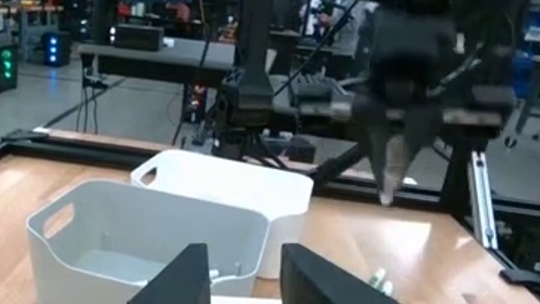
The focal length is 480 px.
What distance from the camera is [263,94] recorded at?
2.432ft

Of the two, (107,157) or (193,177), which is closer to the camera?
(193,177)

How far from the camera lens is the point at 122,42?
1.13 m

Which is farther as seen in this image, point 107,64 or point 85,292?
point 107,64

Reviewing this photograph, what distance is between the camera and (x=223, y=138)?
760mm

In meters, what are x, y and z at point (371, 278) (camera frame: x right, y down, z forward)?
(0.111, 0.142, 0.554)

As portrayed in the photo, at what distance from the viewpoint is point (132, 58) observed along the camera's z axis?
1.11 metres

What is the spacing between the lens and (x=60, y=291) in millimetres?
363

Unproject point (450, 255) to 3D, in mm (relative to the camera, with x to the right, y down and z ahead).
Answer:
(226, 134, 647)

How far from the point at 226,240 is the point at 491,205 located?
0.45 meters

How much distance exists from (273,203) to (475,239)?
31.1 cm

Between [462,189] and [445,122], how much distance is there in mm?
375

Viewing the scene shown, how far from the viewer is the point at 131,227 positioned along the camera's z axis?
18.59 inches

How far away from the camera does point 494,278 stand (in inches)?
23.97

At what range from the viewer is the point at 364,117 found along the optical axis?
0.43m

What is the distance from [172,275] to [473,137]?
42.3 centimetres

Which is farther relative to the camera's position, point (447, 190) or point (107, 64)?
point (107, 64)

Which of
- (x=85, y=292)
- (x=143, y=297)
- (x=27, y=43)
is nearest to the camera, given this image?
(x=143, y=297)

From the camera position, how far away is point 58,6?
14.325ft

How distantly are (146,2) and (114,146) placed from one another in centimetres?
54.0

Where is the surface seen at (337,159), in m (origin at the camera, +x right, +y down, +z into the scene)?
(0.102, 0.013, 0.782)

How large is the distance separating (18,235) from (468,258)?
0.55 meters

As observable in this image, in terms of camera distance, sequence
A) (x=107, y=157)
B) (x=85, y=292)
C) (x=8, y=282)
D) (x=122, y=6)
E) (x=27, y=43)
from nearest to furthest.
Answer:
(x=85, y=292) → (x=8, y=282) → (x=107, y=157) → (x=122, y=6) → (x=27, y=43)
